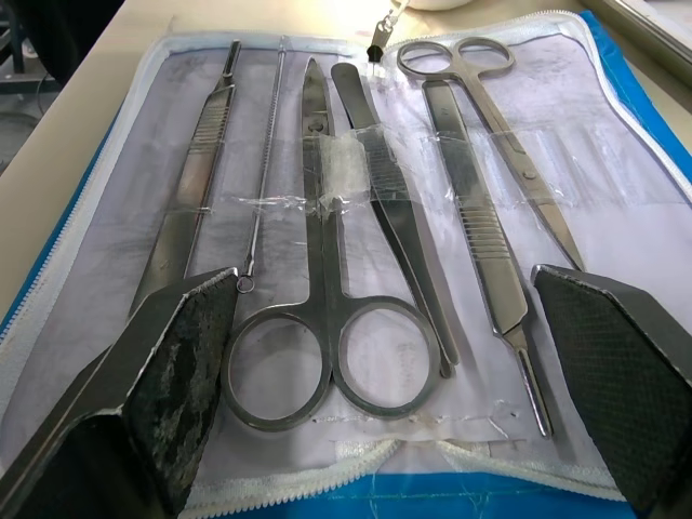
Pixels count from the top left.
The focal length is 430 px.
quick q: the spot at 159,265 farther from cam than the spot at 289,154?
No.
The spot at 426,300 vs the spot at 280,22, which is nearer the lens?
The spot at 426,300.
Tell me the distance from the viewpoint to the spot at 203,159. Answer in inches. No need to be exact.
5 in.
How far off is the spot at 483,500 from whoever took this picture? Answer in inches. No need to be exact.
3 in.
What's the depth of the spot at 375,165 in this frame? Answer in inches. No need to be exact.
5 in.
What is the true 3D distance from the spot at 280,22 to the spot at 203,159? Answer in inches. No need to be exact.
4 in.
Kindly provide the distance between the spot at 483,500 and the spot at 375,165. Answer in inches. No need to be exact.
3 in.
